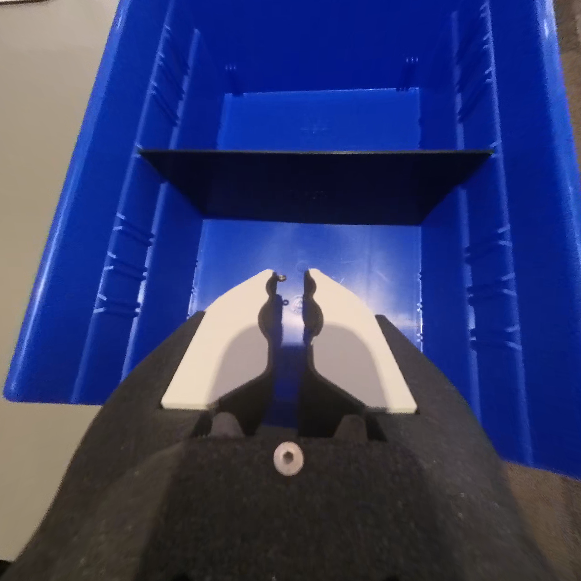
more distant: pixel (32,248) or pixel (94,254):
Pixel (32,248).
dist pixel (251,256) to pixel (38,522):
255 millimeters.
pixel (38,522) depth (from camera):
182 millimeters.
